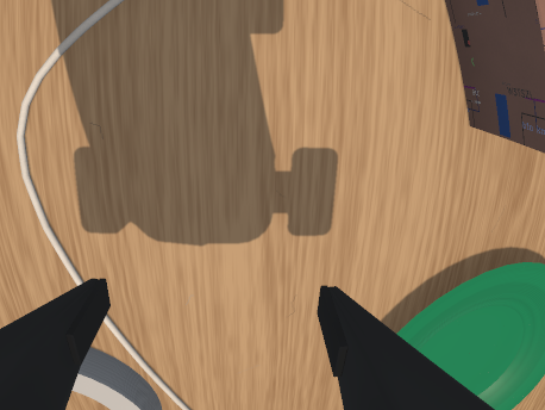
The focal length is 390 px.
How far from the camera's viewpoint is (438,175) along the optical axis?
18.7 centimetres

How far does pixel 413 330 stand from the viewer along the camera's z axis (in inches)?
8.05

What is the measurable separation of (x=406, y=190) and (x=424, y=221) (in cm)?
2.2

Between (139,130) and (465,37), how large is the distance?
157mm

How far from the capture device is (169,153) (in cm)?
17.0

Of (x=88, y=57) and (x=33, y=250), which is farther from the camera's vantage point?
(x=33, y=250)

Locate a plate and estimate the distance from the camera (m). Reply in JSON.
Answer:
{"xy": [496, 330], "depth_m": 0.231}

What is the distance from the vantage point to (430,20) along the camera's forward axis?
159mm

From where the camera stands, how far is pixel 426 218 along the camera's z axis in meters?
0.20

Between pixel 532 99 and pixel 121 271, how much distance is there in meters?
0.20

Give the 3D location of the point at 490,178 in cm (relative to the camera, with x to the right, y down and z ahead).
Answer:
(12.2, -1.3, 19.2)

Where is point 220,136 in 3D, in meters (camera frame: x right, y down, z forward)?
(-0.023, -0.031, 0.169)

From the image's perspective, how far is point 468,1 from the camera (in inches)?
5.41

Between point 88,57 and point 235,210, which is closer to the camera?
point 88,57

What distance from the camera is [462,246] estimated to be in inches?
8.07

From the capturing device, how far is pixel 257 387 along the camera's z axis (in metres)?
0.23

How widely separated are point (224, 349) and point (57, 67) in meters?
0.17
